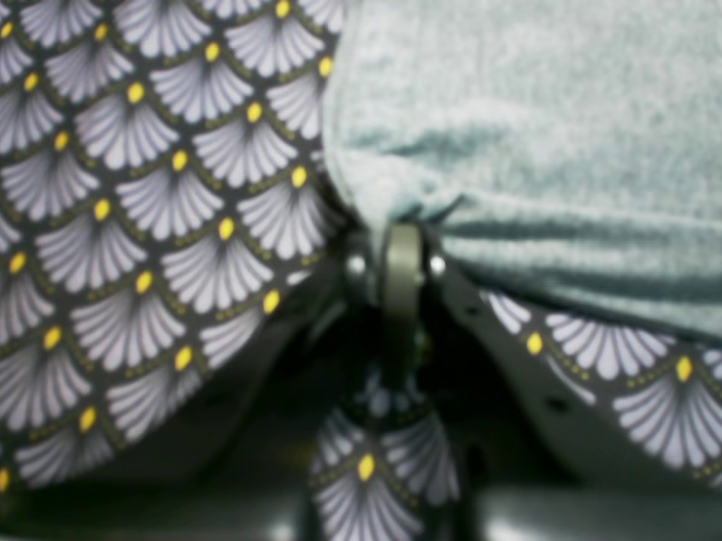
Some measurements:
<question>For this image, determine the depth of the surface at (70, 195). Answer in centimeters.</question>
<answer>13 cm or so.</answer>
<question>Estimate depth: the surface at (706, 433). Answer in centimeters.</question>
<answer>11 cm, roughly.</answer>
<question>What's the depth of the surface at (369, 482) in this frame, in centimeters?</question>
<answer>11 cm or so.</answer>
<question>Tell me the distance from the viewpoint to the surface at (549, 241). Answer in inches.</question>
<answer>4 in.</answer>
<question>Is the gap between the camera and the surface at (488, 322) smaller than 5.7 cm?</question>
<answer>No</answer>
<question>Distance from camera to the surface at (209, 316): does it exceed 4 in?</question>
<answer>Yes</answer>
